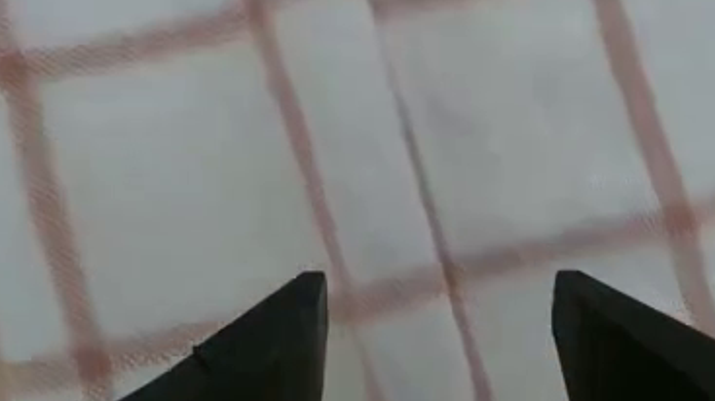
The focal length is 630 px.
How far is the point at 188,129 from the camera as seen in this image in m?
0.15

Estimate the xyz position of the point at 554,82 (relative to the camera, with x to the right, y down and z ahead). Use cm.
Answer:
(4.7, -2.8, 14.9)

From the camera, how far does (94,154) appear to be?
157 millimetres

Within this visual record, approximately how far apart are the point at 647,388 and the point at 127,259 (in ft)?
0.41

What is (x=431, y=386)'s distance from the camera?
0.15 m

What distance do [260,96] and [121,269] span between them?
5.4 centimetres

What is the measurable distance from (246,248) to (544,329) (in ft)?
0.25

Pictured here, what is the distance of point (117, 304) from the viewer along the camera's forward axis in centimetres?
15.7

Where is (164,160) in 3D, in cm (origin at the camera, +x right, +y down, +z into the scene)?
(-4.7, -1.0, 15.6)

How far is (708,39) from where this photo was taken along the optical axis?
5.75 inches

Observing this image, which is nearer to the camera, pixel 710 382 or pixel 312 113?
pixel 710 382

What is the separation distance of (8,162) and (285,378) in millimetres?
117

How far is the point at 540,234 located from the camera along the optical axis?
0.15m

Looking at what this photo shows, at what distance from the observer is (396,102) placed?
0.15m

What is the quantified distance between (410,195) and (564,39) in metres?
0.05

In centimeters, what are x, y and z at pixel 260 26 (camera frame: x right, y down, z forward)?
(-2.3, -4.2, 15.4)

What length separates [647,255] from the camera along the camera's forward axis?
0.15m

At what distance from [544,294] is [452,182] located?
0.115 feet

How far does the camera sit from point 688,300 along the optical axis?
0.15 meters

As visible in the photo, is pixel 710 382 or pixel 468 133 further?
pixel 468 133

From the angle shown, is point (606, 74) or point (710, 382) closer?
point (710, 382)
